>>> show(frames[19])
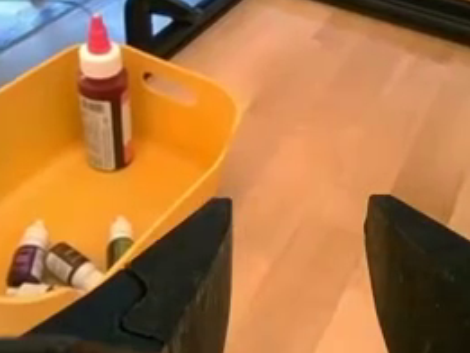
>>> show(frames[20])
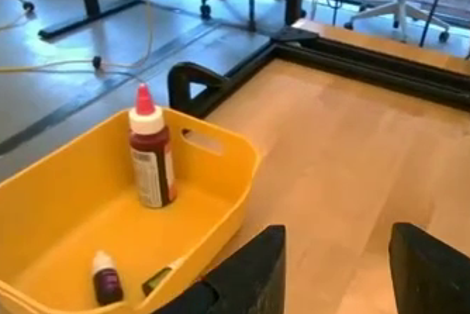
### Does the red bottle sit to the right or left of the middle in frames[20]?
left

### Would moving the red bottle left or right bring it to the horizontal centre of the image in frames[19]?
right

